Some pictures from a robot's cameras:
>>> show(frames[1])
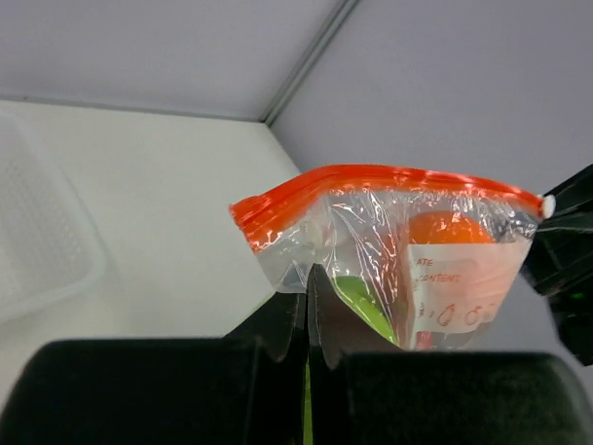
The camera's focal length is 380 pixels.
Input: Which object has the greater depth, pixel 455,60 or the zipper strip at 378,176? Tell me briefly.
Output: The farther one is pixel 455,60.
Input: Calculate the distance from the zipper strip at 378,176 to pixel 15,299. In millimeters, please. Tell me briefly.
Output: 441mm
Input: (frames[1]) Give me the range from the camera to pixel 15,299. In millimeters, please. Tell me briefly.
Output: Looks like 427mm.
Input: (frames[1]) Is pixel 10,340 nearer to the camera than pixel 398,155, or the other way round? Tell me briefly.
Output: Going with pixel 10,340.
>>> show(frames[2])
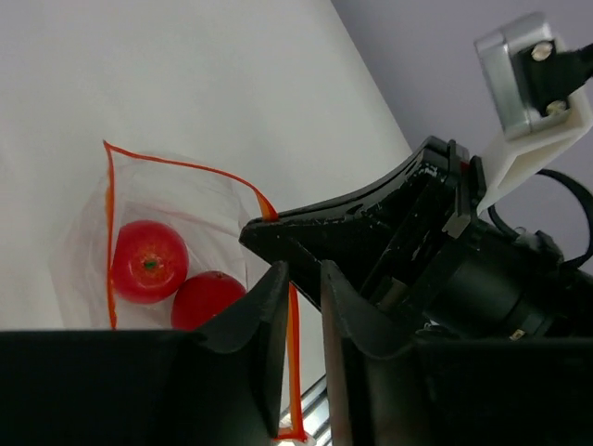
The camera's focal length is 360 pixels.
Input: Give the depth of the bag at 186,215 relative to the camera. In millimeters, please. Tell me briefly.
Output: 409mm or so.
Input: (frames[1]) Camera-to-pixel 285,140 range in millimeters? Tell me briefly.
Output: The depth is 1019mm.
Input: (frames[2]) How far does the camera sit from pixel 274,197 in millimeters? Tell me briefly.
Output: Depth: 469mm.
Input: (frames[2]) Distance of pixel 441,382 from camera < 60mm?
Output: yes
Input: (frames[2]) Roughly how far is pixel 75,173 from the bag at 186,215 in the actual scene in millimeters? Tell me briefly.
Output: Straight line: 116mm.
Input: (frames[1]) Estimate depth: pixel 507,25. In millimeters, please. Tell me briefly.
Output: 678mm.
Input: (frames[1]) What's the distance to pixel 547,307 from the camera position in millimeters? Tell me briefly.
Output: I'd say 703mm.
